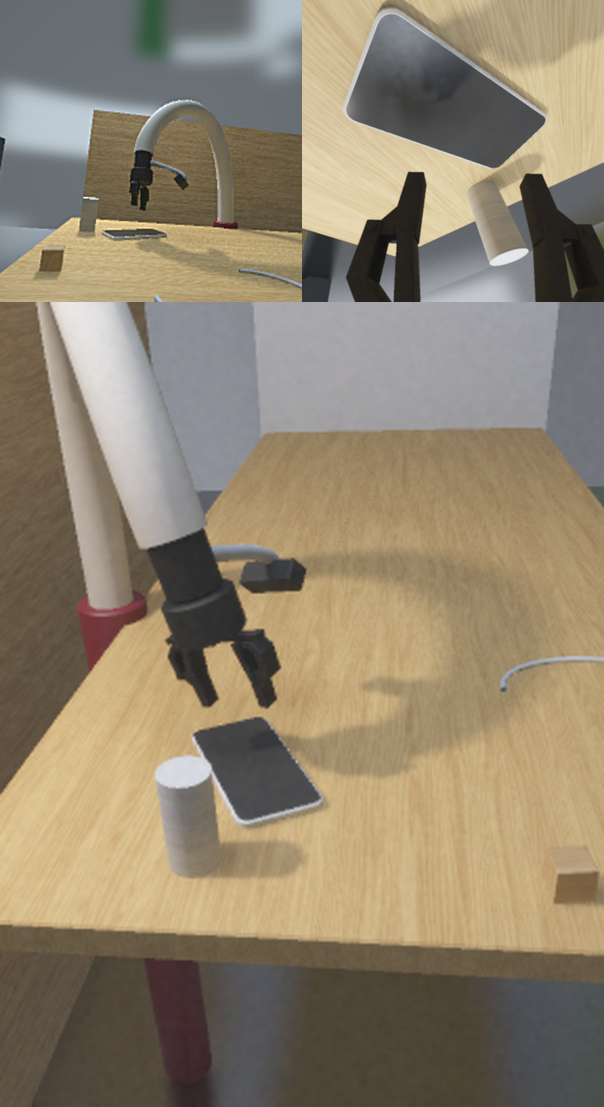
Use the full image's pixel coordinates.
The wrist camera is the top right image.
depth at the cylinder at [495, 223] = 20.4 cm
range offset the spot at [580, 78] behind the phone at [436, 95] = 3.0 cm
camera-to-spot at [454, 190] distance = 24.3 cm
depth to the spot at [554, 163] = 25.4 cm
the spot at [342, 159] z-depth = 17.0 cm
